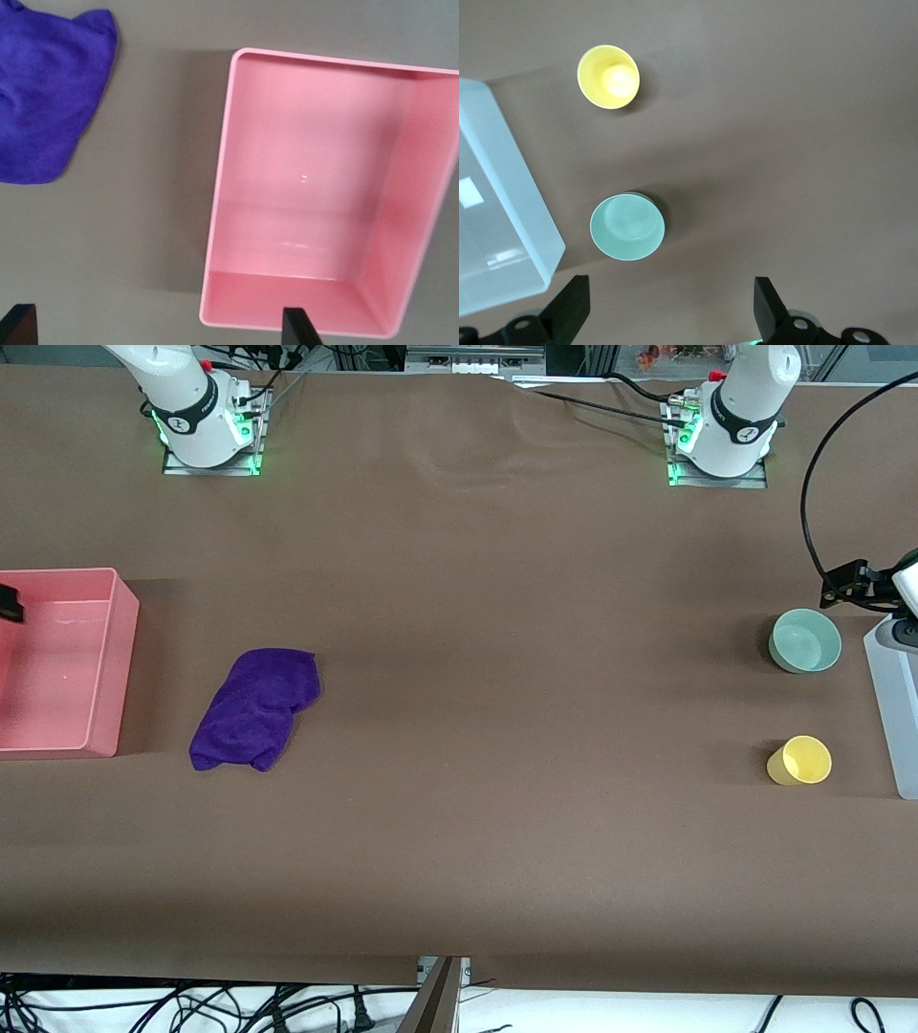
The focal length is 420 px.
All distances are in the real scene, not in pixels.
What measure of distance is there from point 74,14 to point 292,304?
447 millimetres

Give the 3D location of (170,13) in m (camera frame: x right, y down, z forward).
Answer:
(-0.067, -0.180, 0.465)

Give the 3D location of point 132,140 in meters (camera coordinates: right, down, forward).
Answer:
(-0.123, -0.040, 0.515)

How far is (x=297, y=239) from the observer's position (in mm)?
584

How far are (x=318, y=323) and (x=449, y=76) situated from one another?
1.051 ft

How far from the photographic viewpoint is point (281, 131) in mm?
525

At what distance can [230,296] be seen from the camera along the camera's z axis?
55.4 cm

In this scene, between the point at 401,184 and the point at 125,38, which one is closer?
the point at 125,38

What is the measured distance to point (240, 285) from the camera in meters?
0.576

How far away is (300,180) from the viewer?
551 mm

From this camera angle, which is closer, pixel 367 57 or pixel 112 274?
pixel 367 57

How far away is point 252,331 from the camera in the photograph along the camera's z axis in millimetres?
638

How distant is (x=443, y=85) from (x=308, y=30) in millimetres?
157

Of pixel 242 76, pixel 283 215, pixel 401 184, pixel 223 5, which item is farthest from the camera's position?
pixel 283 215

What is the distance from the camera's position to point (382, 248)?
0.566m

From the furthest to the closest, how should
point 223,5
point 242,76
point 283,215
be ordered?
1. point 283,215
2. point 242,76
3. point 223,5

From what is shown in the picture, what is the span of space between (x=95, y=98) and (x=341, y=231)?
0.369m

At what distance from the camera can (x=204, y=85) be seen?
0.498m

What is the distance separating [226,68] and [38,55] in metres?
0.216

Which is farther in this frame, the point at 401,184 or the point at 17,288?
the point at 17,288

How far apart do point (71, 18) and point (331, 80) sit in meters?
0.312

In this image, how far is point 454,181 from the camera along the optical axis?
0.575m

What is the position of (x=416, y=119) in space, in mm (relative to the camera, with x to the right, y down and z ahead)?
(220, -63, 512)
